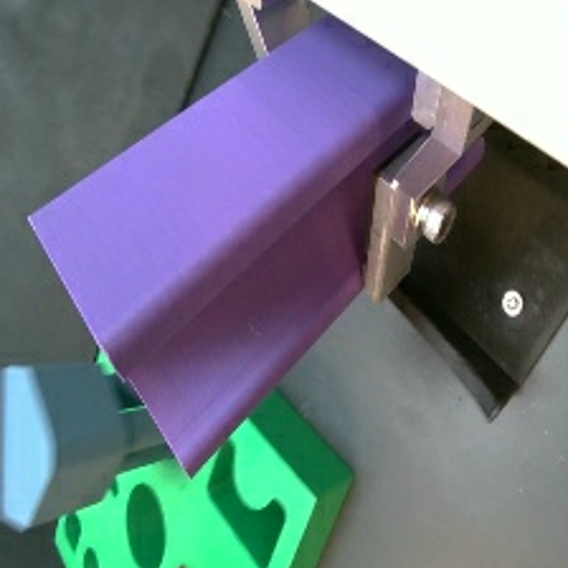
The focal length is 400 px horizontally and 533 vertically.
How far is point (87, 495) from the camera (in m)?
0.22
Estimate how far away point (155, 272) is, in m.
0.09
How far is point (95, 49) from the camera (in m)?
0.34
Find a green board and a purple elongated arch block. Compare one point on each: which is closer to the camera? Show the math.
Green board: at (252, 528), depth ≈ 27.2 cm
Purple elongated arch block: at (206, 259), depth ≈ 8.8 cm
Compare the depths: 8.8 < 27.2
Closer: purple elongated arch block
